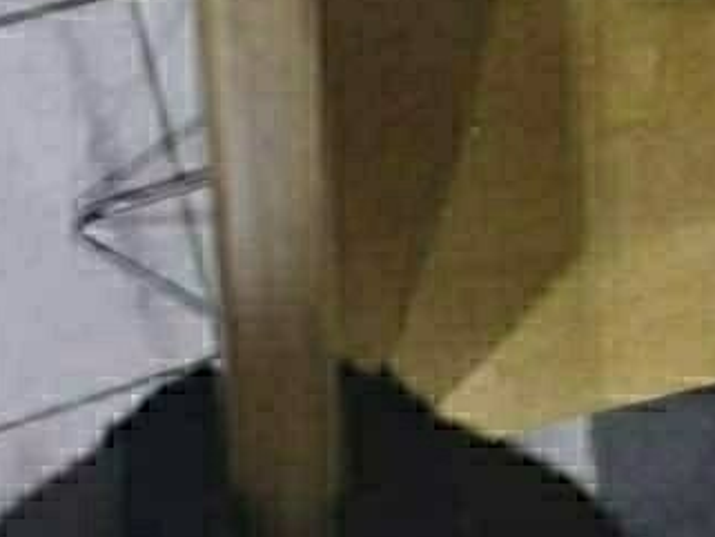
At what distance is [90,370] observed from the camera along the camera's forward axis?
952mm

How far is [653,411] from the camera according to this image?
1151 mm

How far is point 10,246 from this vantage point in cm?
89.8

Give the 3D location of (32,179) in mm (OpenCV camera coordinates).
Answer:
(-194, -53, 886)

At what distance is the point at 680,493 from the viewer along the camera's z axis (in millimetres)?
1184

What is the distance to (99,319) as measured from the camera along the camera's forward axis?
0.94 meters

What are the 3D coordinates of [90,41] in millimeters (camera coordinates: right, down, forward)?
(-155, -131, 864)

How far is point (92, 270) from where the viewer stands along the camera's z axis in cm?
92.5

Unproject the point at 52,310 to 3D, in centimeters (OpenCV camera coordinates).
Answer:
(-19.1, 2.7, 92.5)

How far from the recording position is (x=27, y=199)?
2.920 feet

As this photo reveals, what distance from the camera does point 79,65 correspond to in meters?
0.87

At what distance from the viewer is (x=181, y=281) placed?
0.95m
